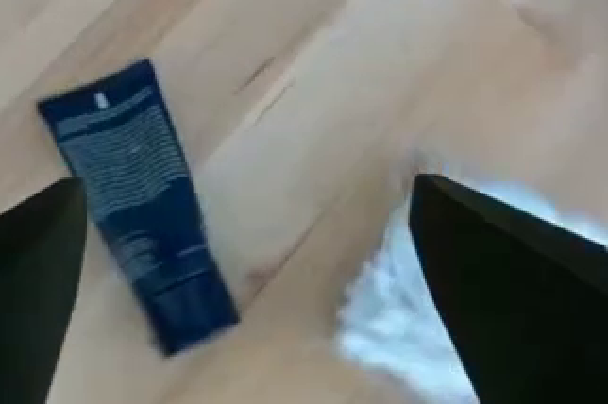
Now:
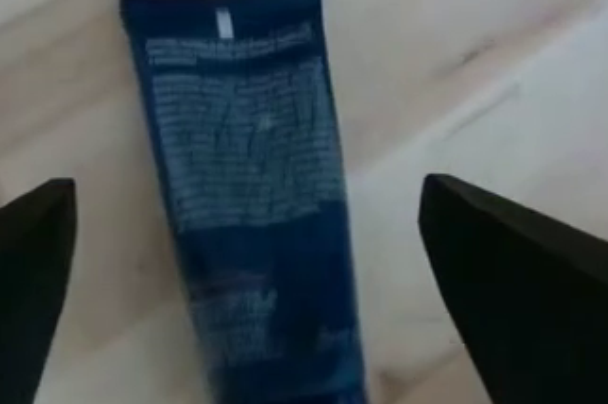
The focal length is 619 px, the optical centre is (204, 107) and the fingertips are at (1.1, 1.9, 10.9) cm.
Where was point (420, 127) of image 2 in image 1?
[237, 122]
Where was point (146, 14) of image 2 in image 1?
[53, 108]
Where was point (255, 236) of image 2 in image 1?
[138, 210]
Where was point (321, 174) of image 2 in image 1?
[169, 166]
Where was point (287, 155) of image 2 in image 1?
[148, 162]
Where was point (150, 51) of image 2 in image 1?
[59, 129]
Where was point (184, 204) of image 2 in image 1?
[95, 205]
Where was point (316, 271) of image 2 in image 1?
[176, 220]
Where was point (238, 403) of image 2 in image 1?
[145, 297]
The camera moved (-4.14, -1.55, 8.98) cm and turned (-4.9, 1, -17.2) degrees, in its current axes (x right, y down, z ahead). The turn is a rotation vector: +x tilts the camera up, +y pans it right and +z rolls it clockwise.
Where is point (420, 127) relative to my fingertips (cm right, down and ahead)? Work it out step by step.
Same point in image 1: (237, 122)
Lens distortion: small
With the camera's turn undone = (237, 122) rotated by (4.9, -1, 17.2) degrees = (228, 77)
Shift in x = 228 − 420 = -192 px
Pixels from centre = 228 − 204 = 24 px
Depth = (focal length × move right − pixels from centre × move ahead) ÷ shift = (619 × (-4.14) − 24 × 8.98) ÷ (-192) = (-2562.66 − 215.52) ÷ (-192) = -2778.18 ÷ (-192) = 14.5 cm
Right of the camera = (x − centre x) × depth ÷ focal length = (420 − 204) × 14.5 ÷ 619 = 5.1 cm
Down from the camera = (y − centre y) × depth ÷ focal length = (127 − 107) × 14.5 ÷ 619 = 0.5 cm
From the fingertips = (right, down, depth) − fingertips = (5.1, 0.5, 14.5) − (1.1, 1.9, 10.9) = (4.0, -1.4, 3.6) cm
Would closing now pinch that exact spot? no
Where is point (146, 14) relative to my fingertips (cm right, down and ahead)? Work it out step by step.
Same point in image 1: (53, 108)
Lens distortion: small
With the camera's turn undone = (53, 108) rotated by (4.9, -1, 17.2) degrees = (55, 9)
Shift in x = 55 − 146 = -91 px
Pixels from centre = 55 − 204 = -149 px
Depth = (focal length × move right − pixels from centre × move ahead) ÷ shift = (619 × (-4.14) − (-149) × 8.98) ÷ (-91) = (-2562.66 − (-1338.02)) ÷ (-91) = -1224.64 ÷ (-91) = 13.5 cm
Right of the camera = (x − centre x) × depth ÷ focal length = (146 − 204) × 13.5 ÷ 619 = -1.3 cm
Down from the camera = (y − centre y) × depth ÷ focal length = (14 − 107) × 13.5 ÷ 619 = -2.0 cm
From the fingertips = (right, down, depth) − fingertips = (-1.3, -2.0, 13.5) − (1.1, 1.9, 10.9) = (-2.4, -3.9, 2.6) cm
Would closing now pinch that exact spot? no
